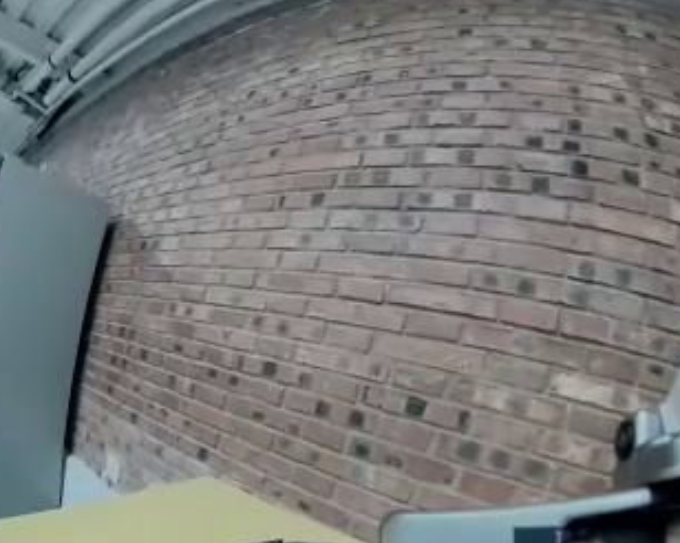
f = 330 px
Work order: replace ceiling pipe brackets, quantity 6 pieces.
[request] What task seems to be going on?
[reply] No clear task is visible; the camera is just facing a wall.
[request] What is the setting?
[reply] Indoors, facing a brick wall
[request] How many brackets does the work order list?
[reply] The work order lists 6 pieces.
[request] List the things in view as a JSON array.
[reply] ["brick wall", "grey panel", "ceiling pipes", "yellow surface", "grey and black device parts"]
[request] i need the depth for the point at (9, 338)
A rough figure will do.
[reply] 87 cm.
